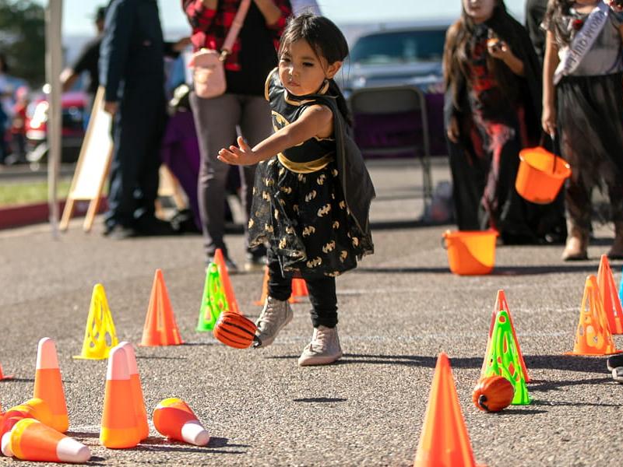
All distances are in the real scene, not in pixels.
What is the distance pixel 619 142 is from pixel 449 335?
388 cm

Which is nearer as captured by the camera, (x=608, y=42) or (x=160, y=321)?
(x=160, y=321)

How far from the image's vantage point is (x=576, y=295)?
13370 mm

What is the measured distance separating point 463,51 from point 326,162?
7013 millimetres

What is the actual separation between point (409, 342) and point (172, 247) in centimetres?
966

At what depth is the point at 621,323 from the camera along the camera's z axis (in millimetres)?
11258

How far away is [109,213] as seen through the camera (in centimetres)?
2299

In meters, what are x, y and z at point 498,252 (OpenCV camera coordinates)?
(1.35, 0.14, 17.75)

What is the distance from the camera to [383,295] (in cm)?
1432

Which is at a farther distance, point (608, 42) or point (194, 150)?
point (194, 150)

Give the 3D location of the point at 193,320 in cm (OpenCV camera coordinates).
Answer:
(-64, 47, 1337)

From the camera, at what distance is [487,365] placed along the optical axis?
8712 mm

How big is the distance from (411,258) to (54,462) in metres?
10.2

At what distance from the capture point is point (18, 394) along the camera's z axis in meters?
9.94

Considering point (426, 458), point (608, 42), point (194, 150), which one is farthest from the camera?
point (194, 150)

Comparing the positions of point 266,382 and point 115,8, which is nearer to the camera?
point 266,382

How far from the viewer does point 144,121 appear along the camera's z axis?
21811 mm

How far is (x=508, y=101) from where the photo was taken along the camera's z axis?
17.4 m

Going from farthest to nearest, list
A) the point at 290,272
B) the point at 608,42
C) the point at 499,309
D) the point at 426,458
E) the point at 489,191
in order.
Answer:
the point at 489,191 > the point at 608,42 > the point at 290,272 > the point at 499,309 > the point at 426,458

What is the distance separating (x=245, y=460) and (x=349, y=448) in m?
0.36

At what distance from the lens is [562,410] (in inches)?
328

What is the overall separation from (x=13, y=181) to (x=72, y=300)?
24.2 metres

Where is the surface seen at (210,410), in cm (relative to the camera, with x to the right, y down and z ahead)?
(-36, 64, 890)
